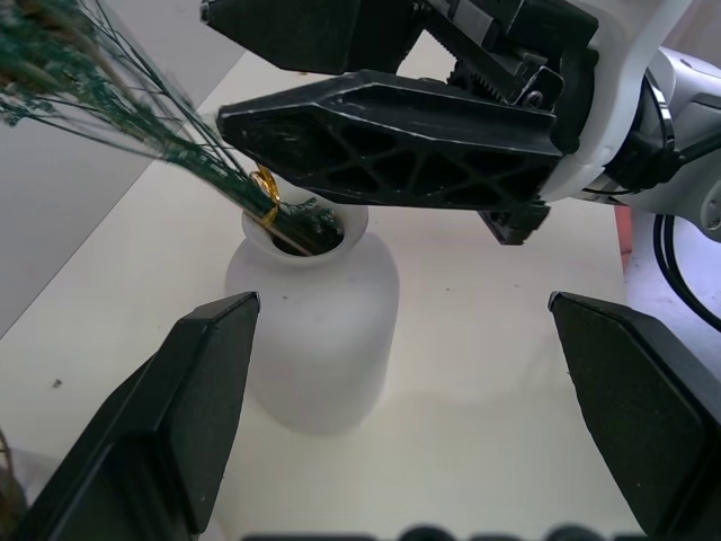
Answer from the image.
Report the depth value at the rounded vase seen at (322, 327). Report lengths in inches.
The rounded vase seen at (322, 327) sits about 6.7 in away.

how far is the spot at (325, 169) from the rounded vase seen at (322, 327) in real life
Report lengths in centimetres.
roughly 9.1 cm

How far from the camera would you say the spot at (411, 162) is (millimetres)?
The spot at (411, 162) sits about 89 mm away.

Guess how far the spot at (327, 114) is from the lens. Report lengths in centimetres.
Close to 8.0 cm.

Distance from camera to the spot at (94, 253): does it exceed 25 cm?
yes

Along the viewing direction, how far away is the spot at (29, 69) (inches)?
3.4 in, roughly.

